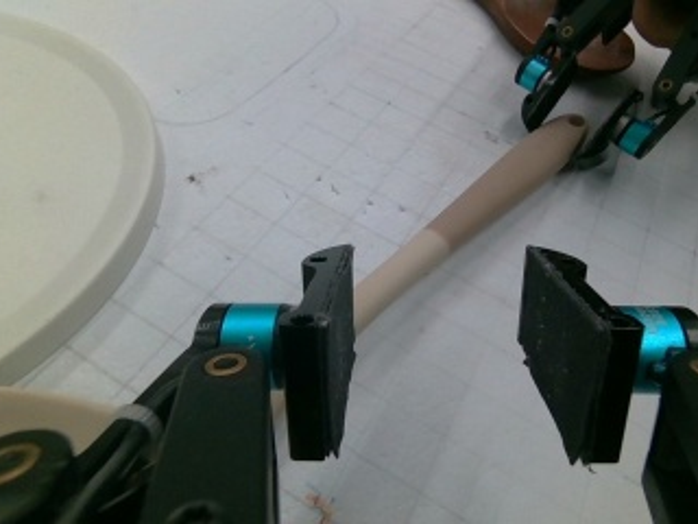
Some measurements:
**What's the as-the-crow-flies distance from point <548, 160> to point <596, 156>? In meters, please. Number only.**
0.033

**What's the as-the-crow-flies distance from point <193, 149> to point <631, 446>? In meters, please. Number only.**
0.209

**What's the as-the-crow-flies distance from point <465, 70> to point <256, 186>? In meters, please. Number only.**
0.149

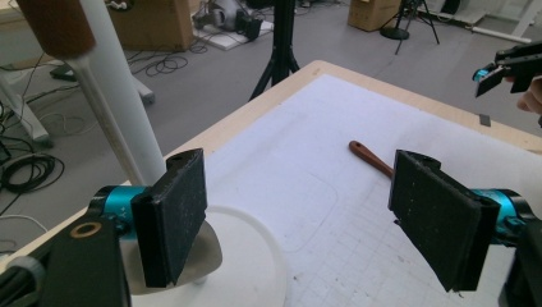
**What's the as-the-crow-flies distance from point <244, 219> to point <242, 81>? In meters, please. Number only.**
1.670

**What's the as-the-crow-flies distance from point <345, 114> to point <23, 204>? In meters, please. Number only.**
1.339

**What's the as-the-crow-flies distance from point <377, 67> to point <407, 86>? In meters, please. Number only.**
0.310

